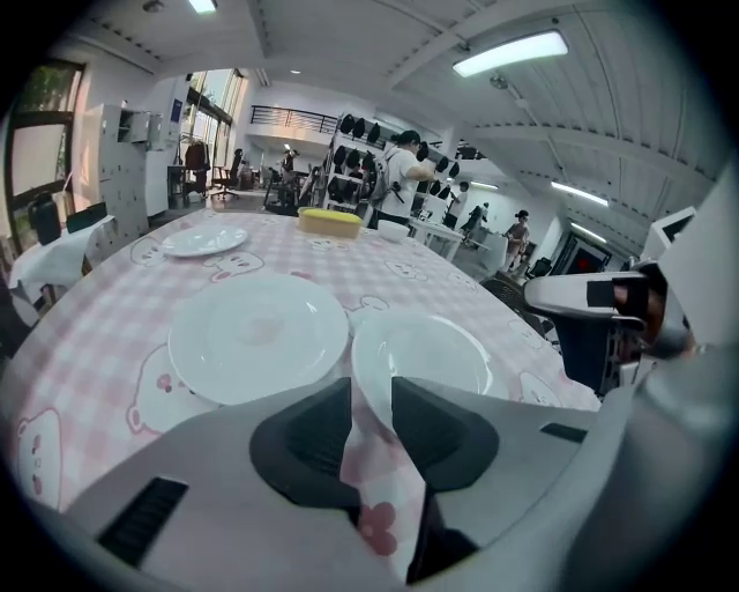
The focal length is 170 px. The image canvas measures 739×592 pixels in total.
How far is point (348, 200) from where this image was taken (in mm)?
2315

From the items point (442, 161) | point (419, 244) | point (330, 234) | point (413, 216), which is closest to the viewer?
point (330, 234)

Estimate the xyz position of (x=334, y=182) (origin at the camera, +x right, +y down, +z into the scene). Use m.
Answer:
(-0.465, -1.494, 2.084)

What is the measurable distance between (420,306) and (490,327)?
0.123m

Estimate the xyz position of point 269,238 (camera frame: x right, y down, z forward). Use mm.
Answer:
(-200, -111, 317)

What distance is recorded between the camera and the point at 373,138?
74.29 inches

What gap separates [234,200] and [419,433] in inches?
194.91

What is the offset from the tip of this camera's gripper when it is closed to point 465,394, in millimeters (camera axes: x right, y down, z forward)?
(35, -8, -44)

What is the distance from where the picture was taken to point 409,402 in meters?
0.080

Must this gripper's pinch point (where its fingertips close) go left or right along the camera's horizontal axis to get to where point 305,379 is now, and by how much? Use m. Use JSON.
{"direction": "left", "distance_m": 0.050}

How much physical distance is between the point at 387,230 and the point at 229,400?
50.8 cm

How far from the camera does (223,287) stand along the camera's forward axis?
152 millimetres

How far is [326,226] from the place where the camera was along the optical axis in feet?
1.324

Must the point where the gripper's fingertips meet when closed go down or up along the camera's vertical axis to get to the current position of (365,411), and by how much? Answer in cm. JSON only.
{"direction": "down", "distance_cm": 2.8}

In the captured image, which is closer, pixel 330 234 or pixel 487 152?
pixel 330 234

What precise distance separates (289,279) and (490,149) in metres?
4.989

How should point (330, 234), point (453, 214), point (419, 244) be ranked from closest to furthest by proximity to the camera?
point (330, 234), point (419, 244), point (453, 214)

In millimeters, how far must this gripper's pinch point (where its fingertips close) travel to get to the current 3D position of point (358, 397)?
28

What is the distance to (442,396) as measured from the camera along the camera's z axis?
69 millimetres

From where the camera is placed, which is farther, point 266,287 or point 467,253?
point 467,253

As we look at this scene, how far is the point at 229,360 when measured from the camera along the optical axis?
10.3cm

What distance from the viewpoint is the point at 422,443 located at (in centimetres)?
6.7

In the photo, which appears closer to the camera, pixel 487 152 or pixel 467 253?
pixel 487 152

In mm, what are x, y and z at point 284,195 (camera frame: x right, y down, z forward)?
(-1227, -1425, 2208)

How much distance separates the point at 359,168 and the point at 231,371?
2679 millimetres

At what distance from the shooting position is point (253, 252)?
253 millimetres

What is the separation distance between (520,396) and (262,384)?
0.799ft
